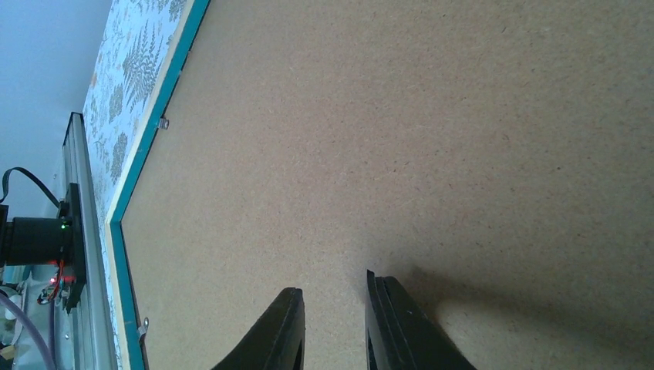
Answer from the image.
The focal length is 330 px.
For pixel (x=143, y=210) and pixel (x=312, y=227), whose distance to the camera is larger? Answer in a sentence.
Pixel (x=143, y=210) is the more distant one.
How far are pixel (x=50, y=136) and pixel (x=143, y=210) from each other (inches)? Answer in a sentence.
I'd say 22.5 inches.
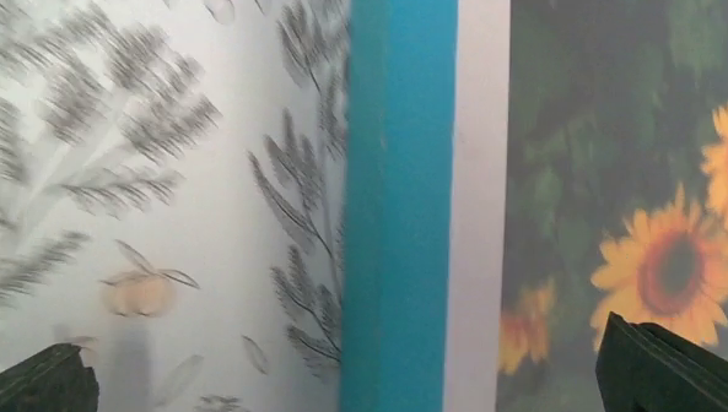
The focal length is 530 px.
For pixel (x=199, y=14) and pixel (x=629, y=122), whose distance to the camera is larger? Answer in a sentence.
Pixel (x=629, y=122) is the more distant one.
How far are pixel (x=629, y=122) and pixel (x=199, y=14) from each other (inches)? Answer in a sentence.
I'd say 5.2 inches.
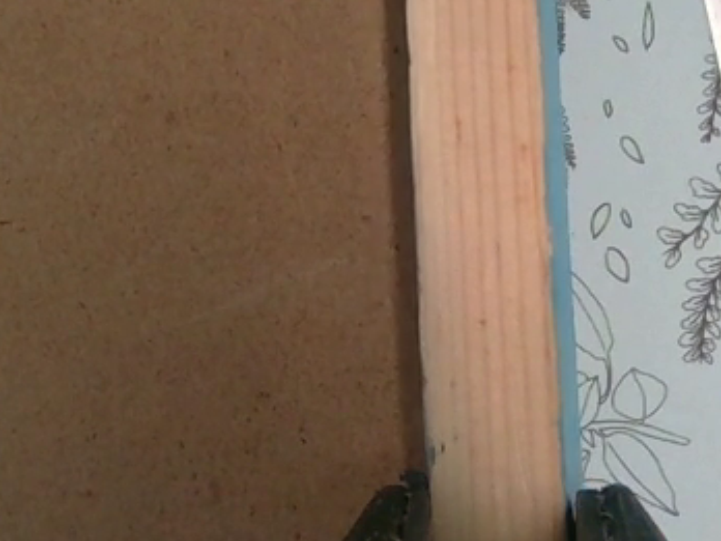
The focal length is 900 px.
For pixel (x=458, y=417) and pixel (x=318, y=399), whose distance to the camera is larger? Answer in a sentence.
Pixel (x=318, y=399) is the more distant one.
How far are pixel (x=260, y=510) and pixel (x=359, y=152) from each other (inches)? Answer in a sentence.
I'd say 1.8 inches.
